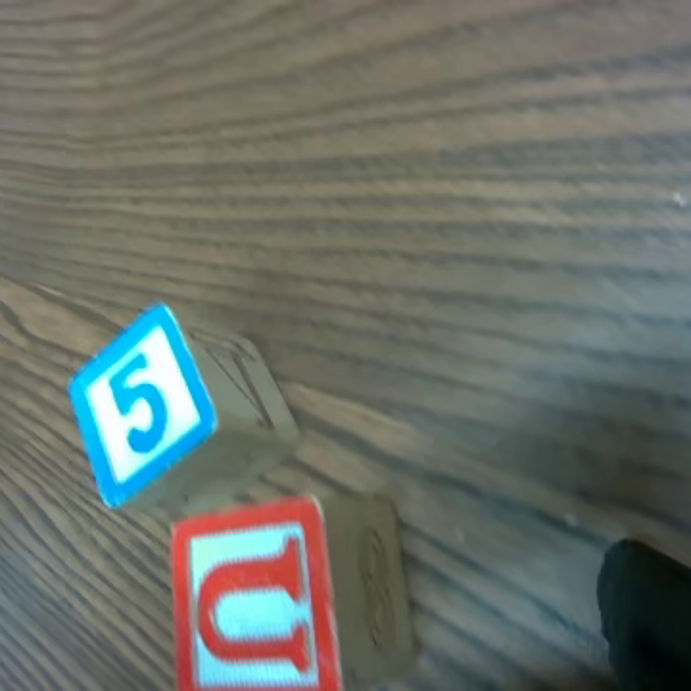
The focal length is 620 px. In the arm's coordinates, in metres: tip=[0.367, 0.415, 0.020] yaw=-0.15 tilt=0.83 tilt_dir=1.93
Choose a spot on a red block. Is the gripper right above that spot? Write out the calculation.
Red block: pixel (294, 643)
Where the gripper would land: (304, 570)
Gap right in the picture: about 0.000 m
Gap up in the picture: about -0.010 m
Picture right, in the arm's axes = (cos(yaw), sin(yaw)) = (cos(-0.15), sin(-0.15)) = (0.989, -0.149)
Picture up, in the arm's axes = (-sin(yaw), cos(yaw)) = (0.149, 0.989)
Move = gap right * picture right + gap up * picture up = 0.000 * (0.989, -0.149) + (-0.010) * (0.149, 0.989) = (-0.001, -0.010) m
New position = tip + move = (0.367, 0.415) + (-0.001, -0.010) = (0.366, 0.405) m
Distance to move = sqrt((-0.001)^2 + (-0.010)^2) = 0.010 m
Lined up (within 0.02 m)? 0.010 < 0.02, so yes
